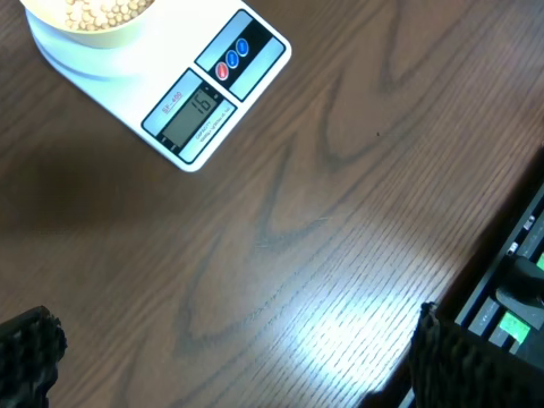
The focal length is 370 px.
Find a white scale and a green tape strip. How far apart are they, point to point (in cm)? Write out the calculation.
White scale: at (180, 83), depth ≈ 32.0 cm
Green tape strip: at (512, 324), depth ≈ 32.1 cm
Gap in the image plane ≈ 36.1 cm
Depth gap = 32.1 - 32.0 = 0.1 cm
Straight-line distance = sqrt(gap in the image plane^2 + depth gap^2) = sqrt(36.1^2 + 0.1^2) = 36.1 cm
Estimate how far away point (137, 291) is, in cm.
32.1
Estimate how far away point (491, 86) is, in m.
0.357
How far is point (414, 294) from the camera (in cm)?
33.3
